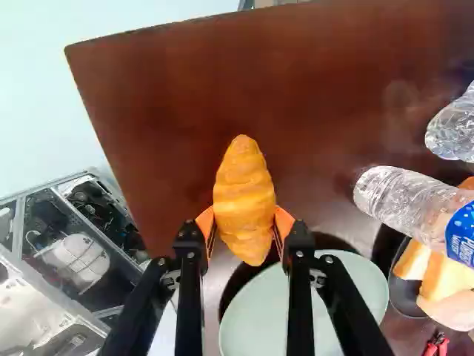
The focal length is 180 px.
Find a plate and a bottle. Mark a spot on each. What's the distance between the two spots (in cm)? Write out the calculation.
Plate: at (252, 330), depth ~ 26.0 cm
Bottle: at (430, 211), depth ~ 14.2 cm
Difference across the image ~ 23.7 cm
Depth difference = 26.0 - 14.2 = 11.8 cm
Straight-line distance = sqrt(difference across the image**2 + depth difference**2) = sqrt(23.7**2 + 11.8**2) = 26.5 cm
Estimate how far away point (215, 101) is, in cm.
17.3
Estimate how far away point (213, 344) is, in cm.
26.4
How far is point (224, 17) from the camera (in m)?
0.155
